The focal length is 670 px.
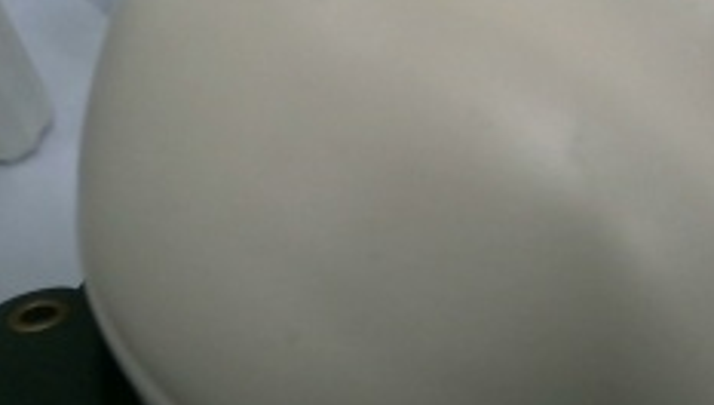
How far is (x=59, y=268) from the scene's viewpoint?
27.8cm

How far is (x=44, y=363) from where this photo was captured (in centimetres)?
7.1

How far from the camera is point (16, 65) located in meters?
0.284

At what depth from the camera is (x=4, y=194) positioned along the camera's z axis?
297 millimetres

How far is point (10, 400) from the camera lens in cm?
6.6

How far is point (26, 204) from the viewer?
0.965 feet

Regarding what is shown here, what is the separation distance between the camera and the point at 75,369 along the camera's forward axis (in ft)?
0.231

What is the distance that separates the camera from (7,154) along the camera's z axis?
0.986 ft

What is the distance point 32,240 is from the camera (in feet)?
0.934
